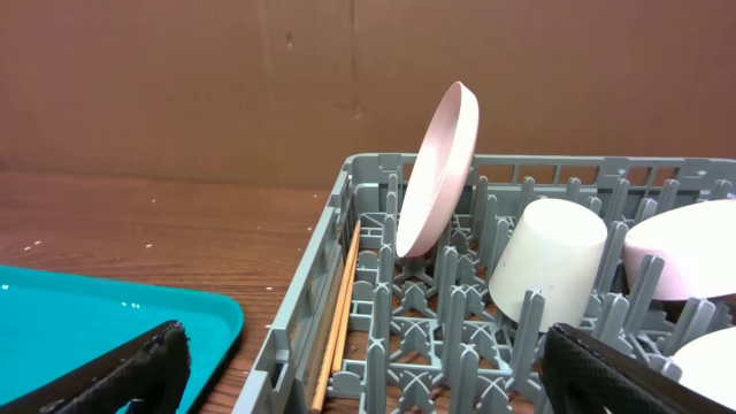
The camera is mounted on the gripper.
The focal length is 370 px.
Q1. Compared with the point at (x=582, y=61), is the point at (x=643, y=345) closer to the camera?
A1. Yes.

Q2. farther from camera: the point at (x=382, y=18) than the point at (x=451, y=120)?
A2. Yes.

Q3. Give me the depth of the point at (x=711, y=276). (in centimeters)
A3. The distance from the camera to the point at (x=711, y=276) is 27.3 centimetres.

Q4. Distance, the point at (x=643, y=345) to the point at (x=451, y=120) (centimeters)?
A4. The distance from the point at (x=643, y=345) to the point at (x=451, y=120) is 26.4 centimetres.

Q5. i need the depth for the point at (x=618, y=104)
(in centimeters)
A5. The point at (x=618, y=104) lies at roughly 51.7 centimetres from the camera.

